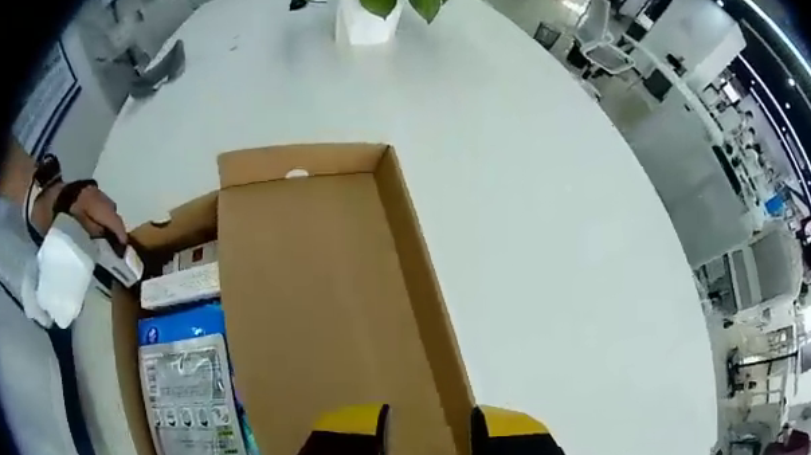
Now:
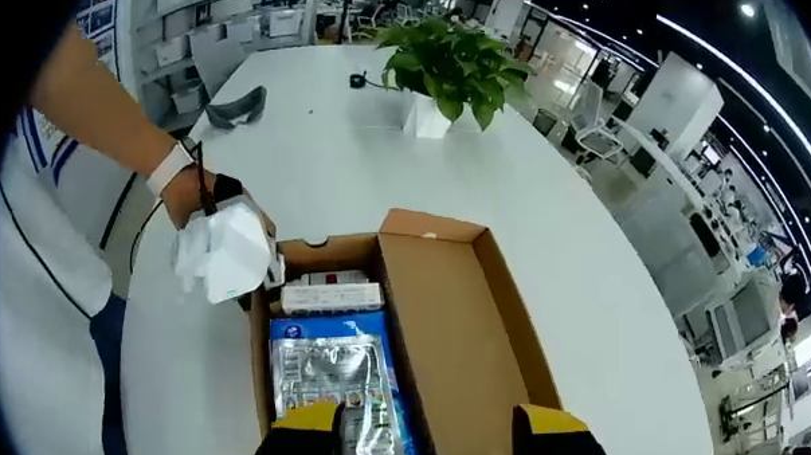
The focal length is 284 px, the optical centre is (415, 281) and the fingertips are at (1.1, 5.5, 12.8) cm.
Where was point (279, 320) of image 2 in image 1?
[145, 320]
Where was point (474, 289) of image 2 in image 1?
[367, 239]
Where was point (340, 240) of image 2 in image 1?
[183, 211]
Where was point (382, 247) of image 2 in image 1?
[219, 211]
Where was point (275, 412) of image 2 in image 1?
[150, 431]
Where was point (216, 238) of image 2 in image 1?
[40, 272]
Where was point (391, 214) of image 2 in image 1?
[224, 161]
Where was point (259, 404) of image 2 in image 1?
[133, 423]
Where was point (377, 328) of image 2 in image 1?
[219, 324]
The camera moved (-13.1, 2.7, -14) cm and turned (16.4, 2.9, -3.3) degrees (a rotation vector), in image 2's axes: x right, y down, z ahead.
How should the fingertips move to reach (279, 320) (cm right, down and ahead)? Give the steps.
Match in image 1: (145, 320)
Lens distortion: too large to triangulate
Depth by eye ~ 29.3 cm
Right of the camera ~ -15.3 cm
Down from the camera ~ 4.3 cm
From the fingertips = (right, down, depth) - fingertips = (-15.3, 4.3, 29.3) - (1.1, 5.5, 12.8) = (-16.4, -1.2, 16.5) cm
Would the fingertips close on that exact spot? no
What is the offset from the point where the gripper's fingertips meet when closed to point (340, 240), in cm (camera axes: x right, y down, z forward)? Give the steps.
Match in image 1: (183, 211)
Lens distortion: too large to triangulate
Depth by eye ~ 33.4 cm
Right of the camera ~ -9.1 cm
Down from the camera ~ -5.0 cm
From the fingertips = (right, down, depth) - fingertips = (-9.1, -5.0, 33.4) - (1.1, 5.5, 12.8) = (-10.2, -10.5, 20.6) cm
Would the fingertips close on that exact spot? no
